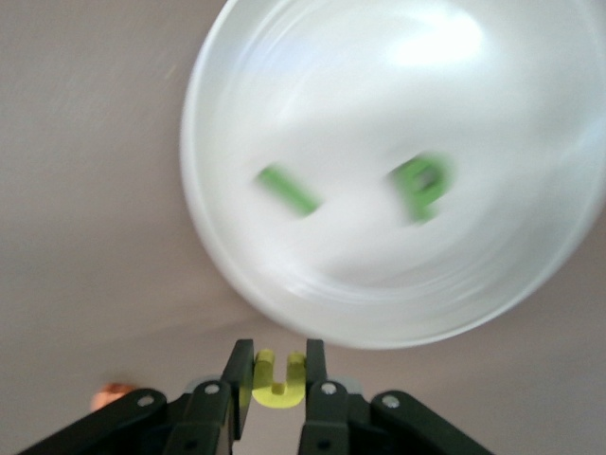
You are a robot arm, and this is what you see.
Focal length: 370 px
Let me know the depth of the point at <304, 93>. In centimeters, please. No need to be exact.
about 17 centimeters
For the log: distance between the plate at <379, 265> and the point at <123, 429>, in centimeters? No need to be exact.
about 14 centimeters
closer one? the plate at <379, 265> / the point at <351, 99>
the point at <351, 99>
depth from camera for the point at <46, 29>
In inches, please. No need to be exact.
about 7 inches
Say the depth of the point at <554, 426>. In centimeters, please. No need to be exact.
about 25 centimeters
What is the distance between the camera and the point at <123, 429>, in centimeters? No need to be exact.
about 10 centimeters
